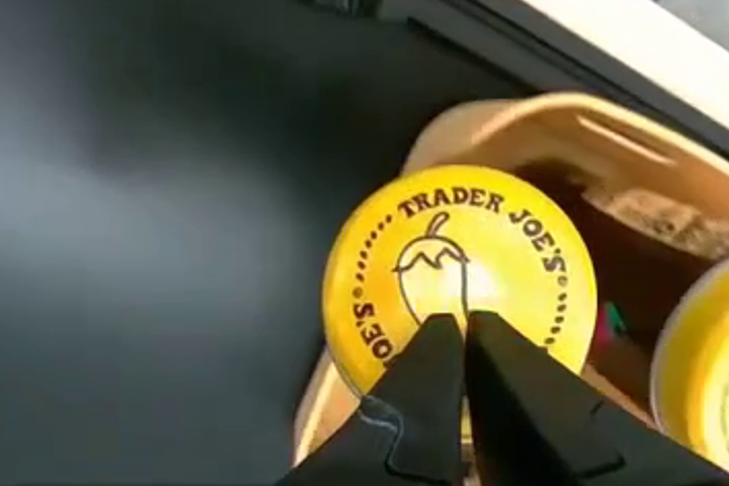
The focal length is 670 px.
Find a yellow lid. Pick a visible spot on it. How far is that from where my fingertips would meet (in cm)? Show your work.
Where the fingertips would meet: pixel (476, 349), depth ≈ 10.9 cm
Yellow lid: pixel (460, 241), depth ≈ 11.4 cm
Ahead = object depth - fingertip depth = 11.4 - 10.9 = 0.5 cm
Right of the fingertips ≈ -0.2 cm
Down from the fingertips ≈ -1.7 cm
Straight-line distance = sqrt(ahead^2 + right^2 + down^2) = sqrt(0.5^2 + (-0.2)^2 + (-1.7)^2) = 1.8 cm
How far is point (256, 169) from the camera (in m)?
0.201
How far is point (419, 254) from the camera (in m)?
0.114
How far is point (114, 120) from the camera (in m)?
0.186
